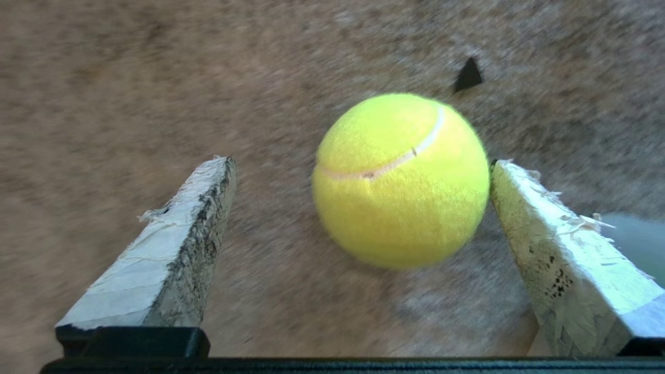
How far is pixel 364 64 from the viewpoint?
0.16m

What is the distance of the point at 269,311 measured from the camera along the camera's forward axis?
0.669 ft

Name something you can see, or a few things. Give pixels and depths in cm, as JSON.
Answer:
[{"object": "loose tennis ball", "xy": [401, 179], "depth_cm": 11.4}]

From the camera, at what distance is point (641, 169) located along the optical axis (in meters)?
0.15

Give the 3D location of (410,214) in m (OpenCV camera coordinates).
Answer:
(0.027, 0.009, 0.116)

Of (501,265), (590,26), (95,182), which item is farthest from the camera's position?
(95,182)

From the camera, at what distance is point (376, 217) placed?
11.9cm

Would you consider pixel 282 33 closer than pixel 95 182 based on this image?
Yes

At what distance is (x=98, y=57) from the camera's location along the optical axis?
18.2 centimetres

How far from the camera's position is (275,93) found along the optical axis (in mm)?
172

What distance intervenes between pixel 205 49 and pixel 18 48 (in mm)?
112

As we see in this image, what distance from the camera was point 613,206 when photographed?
0.526 ft

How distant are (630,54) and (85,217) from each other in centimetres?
30.2

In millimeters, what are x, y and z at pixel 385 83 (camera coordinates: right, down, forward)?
(26, -51, 163)

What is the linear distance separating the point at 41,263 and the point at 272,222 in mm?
167

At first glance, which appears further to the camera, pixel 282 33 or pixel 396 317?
pixel 396 317

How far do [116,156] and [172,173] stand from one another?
0.04 m

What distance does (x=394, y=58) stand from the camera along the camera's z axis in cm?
16.0
